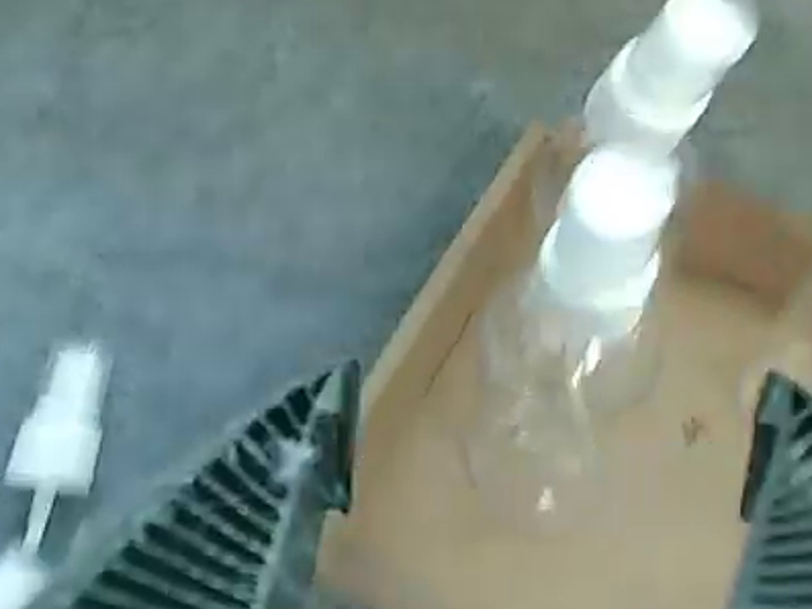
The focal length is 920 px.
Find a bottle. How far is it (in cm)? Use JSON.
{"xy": [573, 330], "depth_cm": 18.2}
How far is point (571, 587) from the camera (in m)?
0.26
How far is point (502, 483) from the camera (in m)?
0.27
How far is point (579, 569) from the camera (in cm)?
25.7
